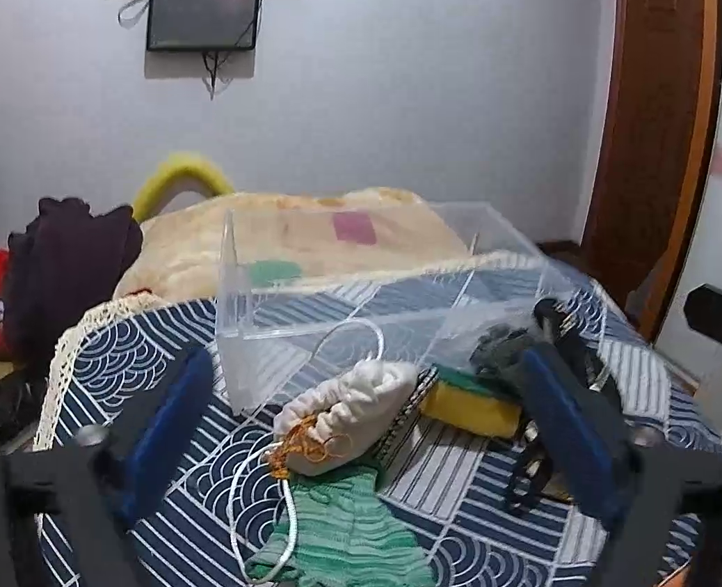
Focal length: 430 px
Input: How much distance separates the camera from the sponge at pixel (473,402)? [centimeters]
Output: 25.7 centimeters
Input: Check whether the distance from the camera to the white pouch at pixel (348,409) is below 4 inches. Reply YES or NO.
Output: NO
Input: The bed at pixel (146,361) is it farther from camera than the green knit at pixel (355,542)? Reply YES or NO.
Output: YES
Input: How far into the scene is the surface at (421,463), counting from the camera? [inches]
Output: 10.2 inches
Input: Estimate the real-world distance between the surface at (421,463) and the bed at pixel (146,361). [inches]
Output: 8.5 inches
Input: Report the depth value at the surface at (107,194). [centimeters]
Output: 138.7 centimeters
